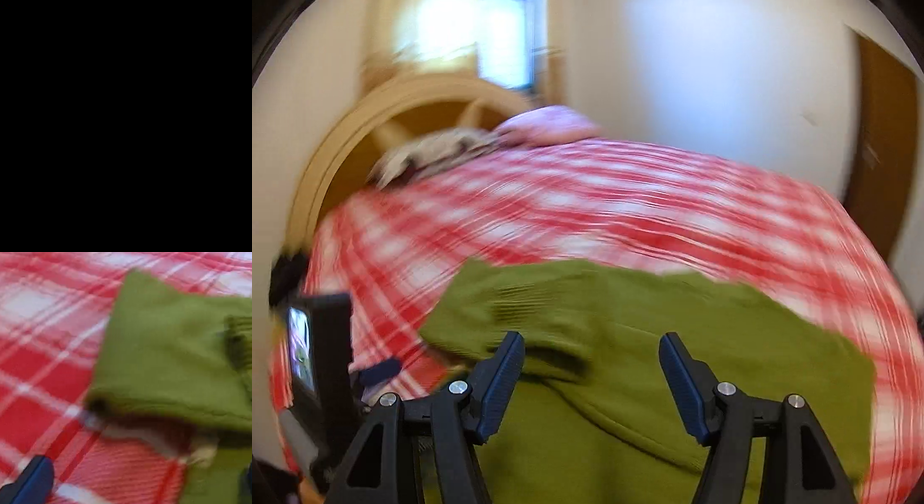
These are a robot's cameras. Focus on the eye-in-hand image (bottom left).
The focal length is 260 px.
**Question:** How much distance separates the camera from pixel [214, 372] (inches)? Roughly is fine. Answer in a sentence.
**Answer:** As far as I can tell, pixel [214, 372] is 5 inches from the camera.

**Question:** What depth does the camera see pixel [78, 296] at (inches)? Roughly is fine. Answer in a sentence.
**Answer:** From the viewpoint of this photo, pixel [78, 296] is 9 inches away.

**Question:** Estimate depth: pixel [169, 263]. In inches, please. Roughly is fine. Answer in a sentence.
**Answer:** Pixel [169, 263] sits 12 inches from the camera.

**Question:** If I drew a straight line from pixel [113, 405] to pixel [169, 263], how long would it be (inches)? Roughly is fine. Tell me briefly.
**Answer:** Straight-line distance, pixel [113, 405] to pixel [169, 263]: 10 inches.

**Question:** How far off is pixel [221, 417] from whoever took this picture (inches)? Roughly is fine. Answer in a sentence.
**Answer:** Pixel [221, 417] appears at a camera distance of 4 inches.

**Question:** What's the z-distance of pixel [112, 272] from the camera (inches)? Roughly is fine. Answer in a sentence.
**Answer:** Measured from the camera, pixel [112, 272] is 11 inches away.

**Question:** How far does pixel [214, 372] sit from pixel [78, 296] (inches)? Roughly is fine. Tell me briefly.
**Answer:** Straight-line distance, pixel [78, 296] to pixel [214, 372]: 6 inches.

